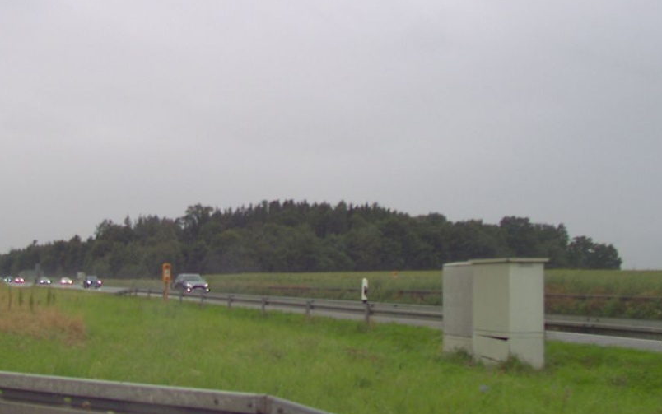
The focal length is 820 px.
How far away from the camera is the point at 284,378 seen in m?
10.2

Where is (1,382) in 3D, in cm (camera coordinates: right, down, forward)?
(-370, 192, 868)

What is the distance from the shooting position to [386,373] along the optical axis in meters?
11.2

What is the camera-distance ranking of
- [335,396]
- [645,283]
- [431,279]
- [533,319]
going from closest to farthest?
[335,396] → [533,319] → [645,283] → [431,279]

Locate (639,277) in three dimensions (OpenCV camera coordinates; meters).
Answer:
(11.22, 2.67, 33.75)

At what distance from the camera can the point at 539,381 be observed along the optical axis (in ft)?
38.3

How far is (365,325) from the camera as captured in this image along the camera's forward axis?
21.8 metres

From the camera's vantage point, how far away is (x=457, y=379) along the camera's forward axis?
11.1 metres

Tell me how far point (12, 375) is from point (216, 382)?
2.47 metres

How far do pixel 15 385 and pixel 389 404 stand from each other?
13.3 ft

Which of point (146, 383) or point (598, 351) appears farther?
point (598, 351)

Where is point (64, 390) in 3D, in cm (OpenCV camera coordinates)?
(-309, 208, 913)

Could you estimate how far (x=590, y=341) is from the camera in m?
15.6

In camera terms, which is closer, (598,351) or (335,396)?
(335,396)

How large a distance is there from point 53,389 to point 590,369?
8.18 metres

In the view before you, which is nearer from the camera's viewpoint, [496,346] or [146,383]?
[146,383]

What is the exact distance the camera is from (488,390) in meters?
9.97

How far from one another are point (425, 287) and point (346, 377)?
35.2 metres

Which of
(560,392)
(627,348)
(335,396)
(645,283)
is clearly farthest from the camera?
(645,283)

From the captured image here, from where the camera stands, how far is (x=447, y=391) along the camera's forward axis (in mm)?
10357

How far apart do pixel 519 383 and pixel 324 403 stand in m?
2.95

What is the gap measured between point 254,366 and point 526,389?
3649 millimetres

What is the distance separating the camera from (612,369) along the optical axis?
1322 cm
